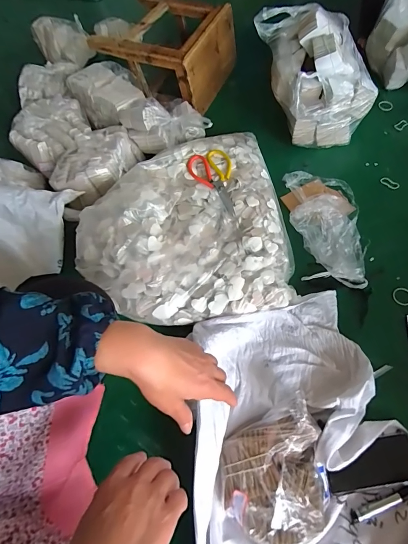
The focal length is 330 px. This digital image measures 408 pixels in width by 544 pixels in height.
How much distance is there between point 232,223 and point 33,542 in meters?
0.592

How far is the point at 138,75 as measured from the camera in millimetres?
1022

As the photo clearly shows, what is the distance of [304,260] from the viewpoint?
31.81 inches

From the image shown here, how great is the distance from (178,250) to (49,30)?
3.879 feet

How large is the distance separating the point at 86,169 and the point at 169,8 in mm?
693

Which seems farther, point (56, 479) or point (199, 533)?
point (199, 533)

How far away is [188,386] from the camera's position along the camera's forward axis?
1.320ft

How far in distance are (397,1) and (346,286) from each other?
2.905 feet

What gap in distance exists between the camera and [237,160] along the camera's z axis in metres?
0.860

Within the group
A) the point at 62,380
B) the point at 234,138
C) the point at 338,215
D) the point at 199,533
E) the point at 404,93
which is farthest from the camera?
the point at 404,93

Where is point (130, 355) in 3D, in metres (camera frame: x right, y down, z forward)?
(-0.072, 0.084, 0.383)

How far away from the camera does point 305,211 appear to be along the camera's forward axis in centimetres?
78.2

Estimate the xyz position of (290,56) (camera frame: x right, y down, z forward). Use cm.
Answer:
(26.2, -65.2, 89.5)

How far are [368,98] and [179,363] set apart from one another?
0.885 m

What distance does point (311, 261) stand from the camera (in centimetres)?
80.4

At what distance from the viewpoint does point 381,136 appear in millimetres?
939

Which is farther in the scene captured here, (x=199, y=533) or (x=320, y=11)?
(x=320, y=11)

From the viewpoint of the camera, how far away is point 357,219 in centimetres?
82.2

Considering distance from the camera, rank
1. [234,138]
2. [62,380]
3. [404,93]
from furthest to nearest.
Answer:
[404,93], [234,138], [62,380]

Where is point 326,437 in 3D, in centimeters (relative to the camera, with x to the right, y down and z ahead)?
(22.3, 28.7, 60.2)

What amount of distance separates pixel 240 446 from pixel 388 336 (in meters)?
0.382

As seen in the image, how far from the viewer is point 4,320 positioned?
1.216ft

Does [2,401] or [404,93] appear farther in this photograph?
[404,93]
